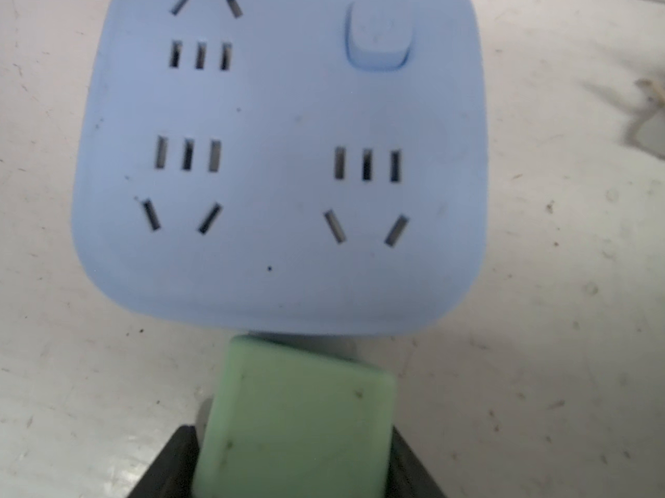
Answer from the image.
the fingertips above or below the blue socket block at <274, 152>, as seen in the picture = below
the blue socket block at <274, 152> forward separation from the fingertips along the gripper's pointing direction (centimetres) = 2.1
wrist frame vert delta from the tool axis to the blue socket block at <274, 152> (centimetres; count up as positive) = +6.8
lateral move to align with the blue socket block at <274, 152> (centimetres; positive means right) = -0.1
